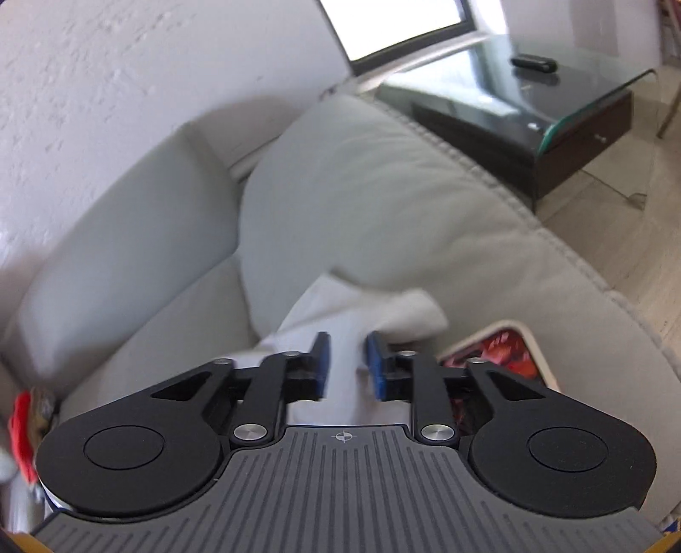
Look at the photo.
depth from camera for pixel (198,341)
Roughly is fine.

40 cm

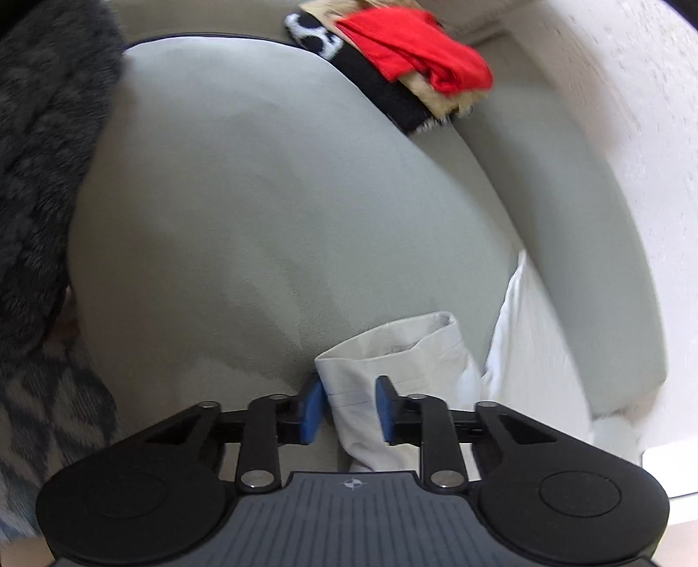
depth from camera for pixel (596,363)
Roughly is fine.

54 cm

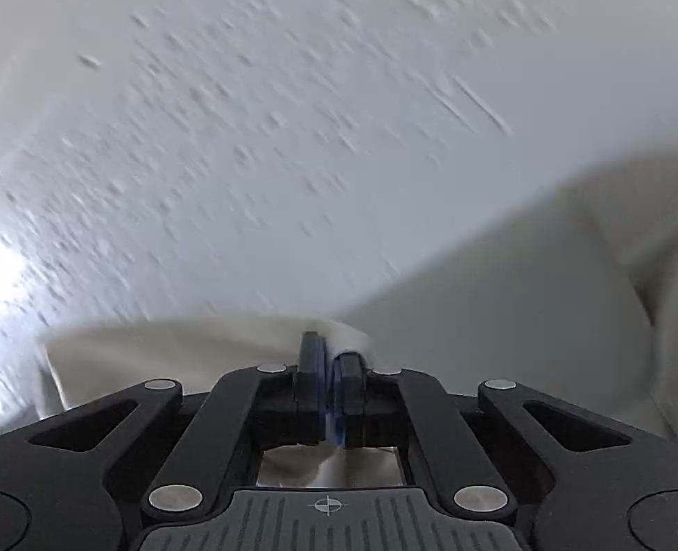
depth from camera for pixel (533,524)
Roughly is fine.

6 cm

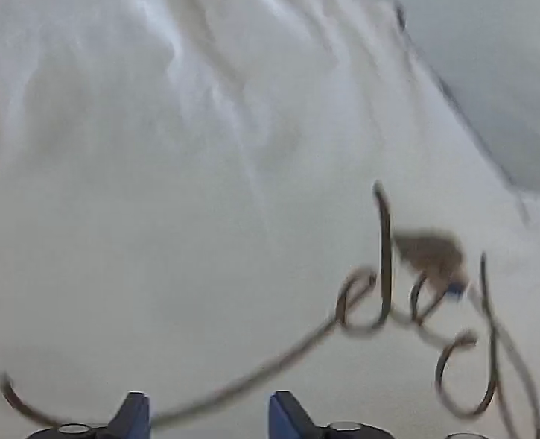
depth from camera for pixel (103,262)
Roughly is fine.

24 cm

